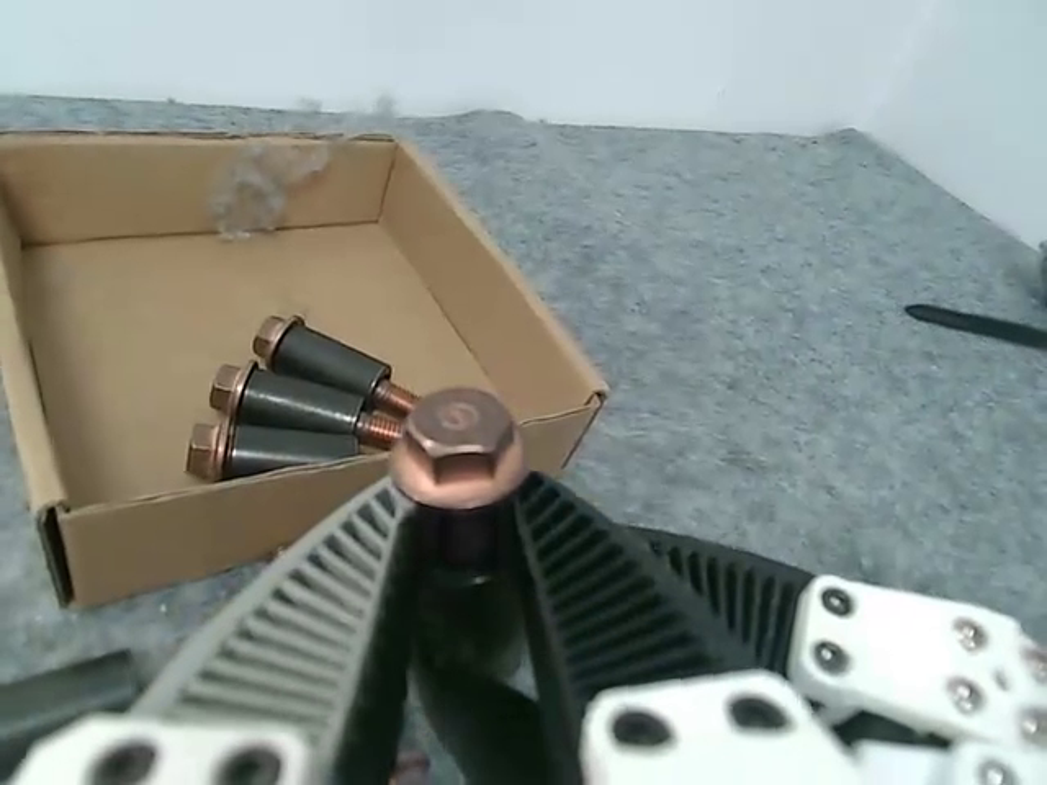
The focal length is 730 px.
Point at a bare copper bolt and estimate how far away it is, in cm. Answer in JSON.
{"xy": [455, 458], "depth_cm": 11.5}
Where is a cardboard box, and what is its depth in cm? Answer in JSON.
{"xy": [128, 301], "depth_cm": 28.3}
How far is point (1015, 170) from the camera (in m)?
0.614
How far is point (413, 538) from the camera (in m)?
0.113
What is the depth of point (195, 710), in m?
0.076
